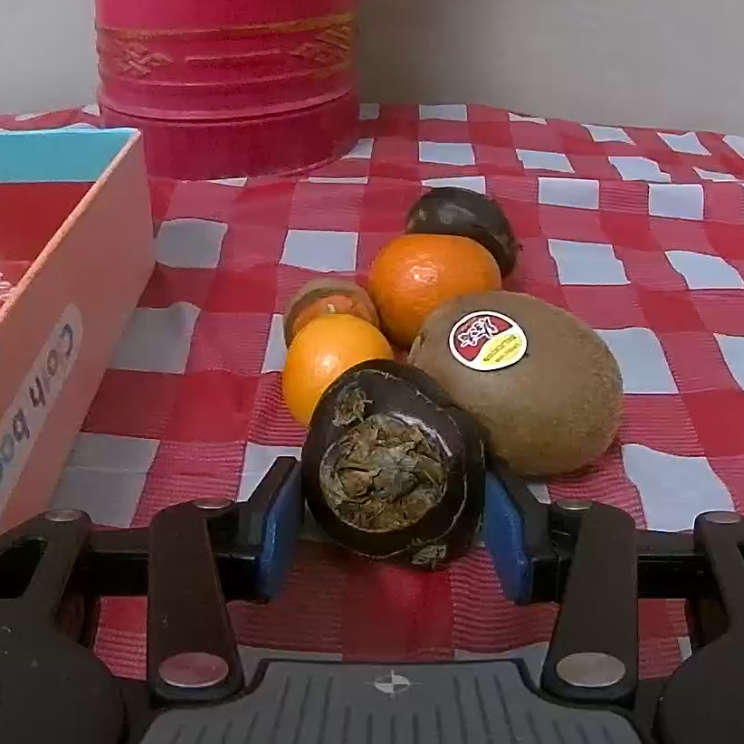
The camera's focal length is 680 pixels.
If the image were mistakenly rotated 180 degrees, which side of centre would the red box at (50, 348) land on, left or right?
=> Right.
Scanning the photo from its left edge to its right, does the centre come before or after the red box at (50, 348)?
=> After.
To spot the sticker at (488, 342) near the end of an edge-to-edge sweep of the photo, should the sweep begin at the left or right edge?
=> Left.
